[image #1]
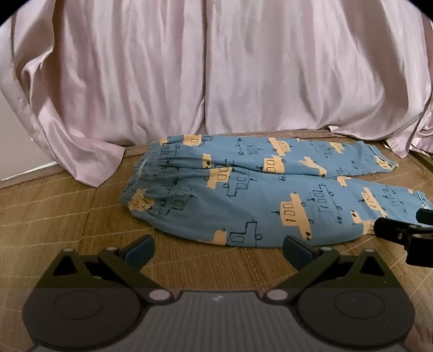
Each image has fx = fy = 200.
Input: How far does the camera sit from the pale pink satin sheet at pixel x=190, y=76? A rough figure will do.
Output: 42 cm
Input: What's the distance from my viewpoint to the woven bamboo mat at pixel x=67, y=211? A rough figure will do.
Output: 27 cm
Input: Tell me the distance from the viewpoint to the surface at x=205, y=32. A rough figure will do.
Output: 36 cm
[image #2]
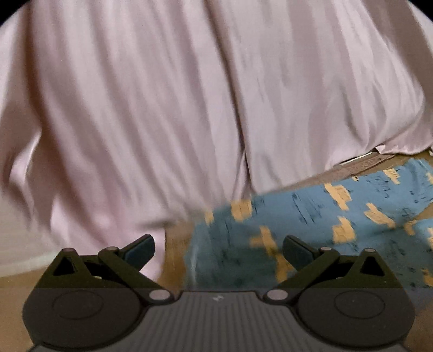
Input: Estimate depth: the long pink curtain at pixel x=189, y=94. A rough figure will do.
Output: 33 cm
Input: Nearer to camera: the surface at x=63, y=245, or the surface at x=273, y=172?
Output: the surface at x=63, y=245
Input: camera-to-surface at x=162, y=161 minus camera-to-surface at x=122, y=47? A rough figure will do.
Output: 12 cm
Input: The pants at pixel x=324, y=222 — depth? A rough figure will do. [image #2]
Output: 31 cm
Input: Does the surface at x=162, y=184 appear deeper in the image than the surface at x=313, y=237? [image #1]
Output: yes
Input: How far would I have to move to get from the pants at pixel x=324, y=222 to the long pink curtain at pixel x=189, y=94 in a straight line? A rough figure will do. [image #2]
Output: 33 cm
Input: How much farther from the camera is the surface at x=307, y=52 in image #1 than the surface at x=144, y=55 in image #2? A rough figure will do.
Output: 15 cm
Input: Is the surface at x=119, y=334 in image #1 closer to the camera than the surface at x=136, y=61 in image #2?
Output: yes
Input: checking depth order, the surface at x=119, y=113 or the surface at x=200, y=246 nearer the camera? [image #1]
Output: the surface at x=200, y=246
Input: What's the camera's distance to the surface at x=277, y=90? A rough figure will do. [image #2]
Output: 32 cm
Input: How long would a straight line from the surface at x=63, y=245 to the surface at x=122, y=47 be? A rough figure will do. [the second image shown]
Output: 33 cm
